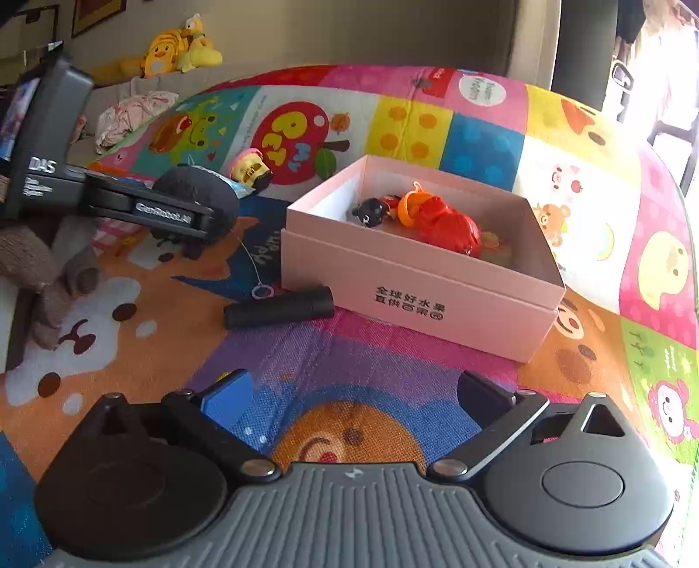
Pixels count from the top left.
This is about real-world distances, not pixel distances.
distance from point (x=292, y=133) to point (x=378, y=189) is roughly 157 mm
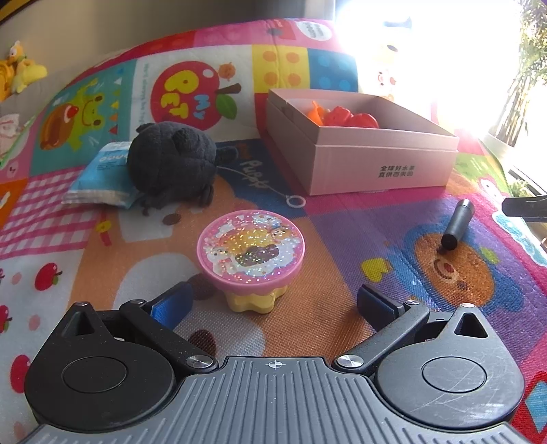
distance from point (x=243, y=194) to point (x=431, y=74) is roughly 560 mm
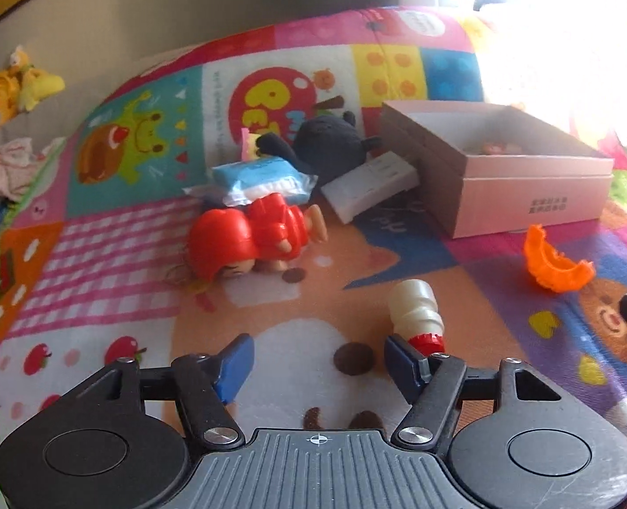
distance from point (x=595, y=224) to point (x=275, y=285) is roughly 317 mm
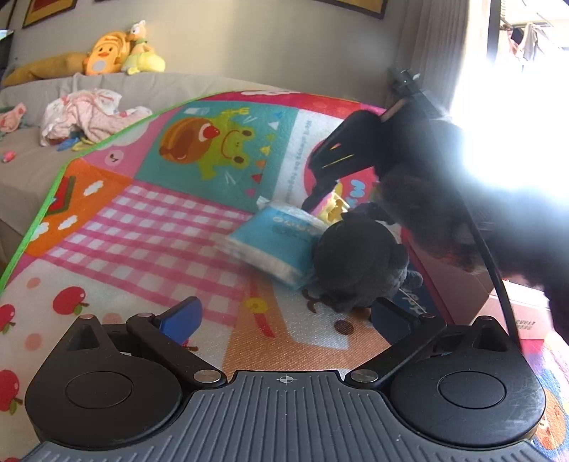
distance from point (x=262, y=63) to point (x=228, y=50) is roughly 175 mm
